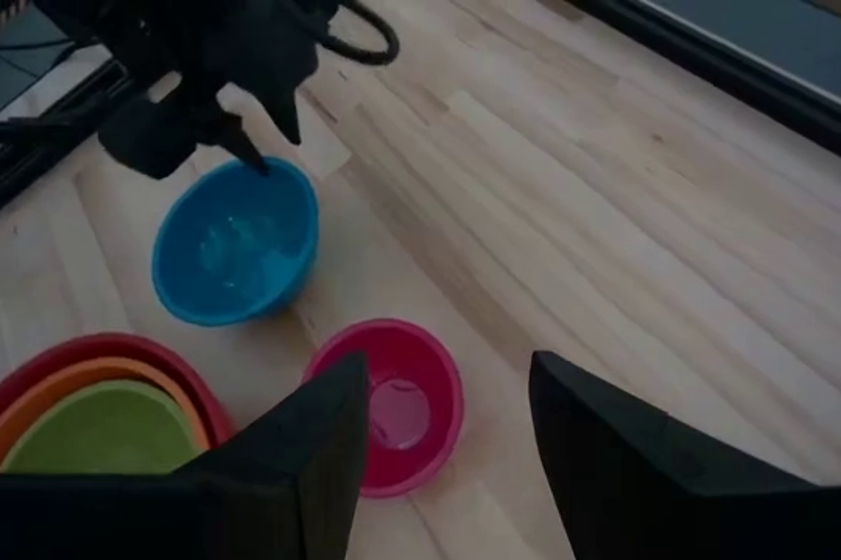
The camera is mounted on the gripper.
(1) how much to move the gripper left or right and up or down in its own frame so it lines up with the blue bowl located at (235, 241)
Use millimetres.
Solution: In the gripper's frame, pointing the fingers straight at the blue bowl located at (235, 241) calls for a shift of 160 mm to the left and 71 mm down.
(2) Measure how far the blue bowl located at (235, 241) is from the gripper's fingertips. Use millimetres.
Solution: Approximately 391 mm.
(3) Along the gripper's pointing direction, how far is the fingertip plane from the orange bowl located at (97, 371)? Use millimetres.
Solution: Estimated 211 mm.
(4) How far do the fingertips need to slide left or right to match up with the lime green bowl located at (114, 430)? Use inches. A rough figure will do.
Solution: Roughly 9 in to the left for the lime green bowl located at (114, 430).
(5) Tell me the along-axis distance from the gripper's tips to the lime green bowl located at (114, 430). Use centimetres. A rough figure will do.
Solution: Approx. 21 cm.
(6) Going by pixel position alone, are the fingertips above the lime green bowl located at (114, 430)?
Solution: Yes.
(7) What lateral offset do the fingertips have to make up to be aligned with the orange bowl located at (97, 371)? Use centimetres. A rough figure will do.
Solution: 22 cm to the left or so.
